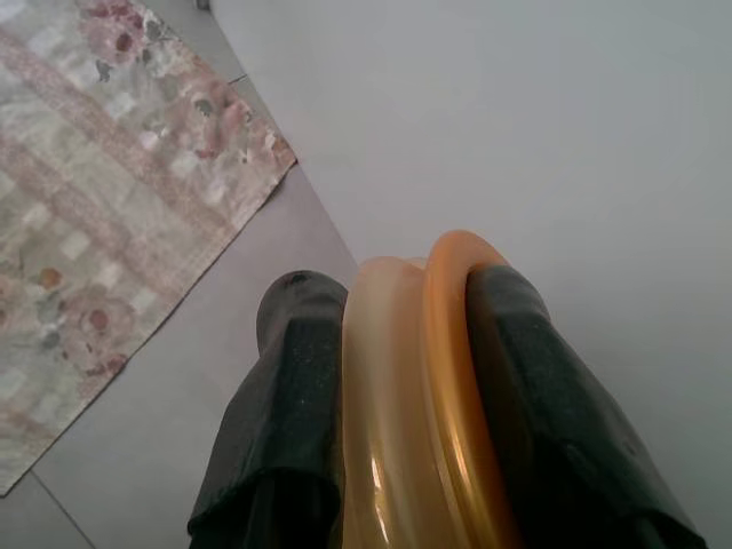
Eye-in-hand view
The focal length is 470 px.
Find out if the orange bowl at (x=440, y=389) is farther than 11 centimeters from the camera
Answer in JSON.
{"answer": false}
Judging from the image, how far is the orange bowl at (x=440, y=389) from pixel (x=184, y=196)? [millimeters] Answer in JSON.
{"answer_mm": 604}
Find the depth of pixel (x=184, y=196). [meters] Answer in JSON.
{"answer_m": 0.602}
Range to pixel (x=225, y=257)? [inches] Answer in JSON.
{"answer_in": 24.6}
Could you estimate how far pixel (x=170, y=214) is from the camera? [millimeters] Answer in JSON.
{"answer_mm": 599}
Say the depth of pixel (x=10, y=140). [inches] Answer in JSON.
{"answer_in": 21.3}
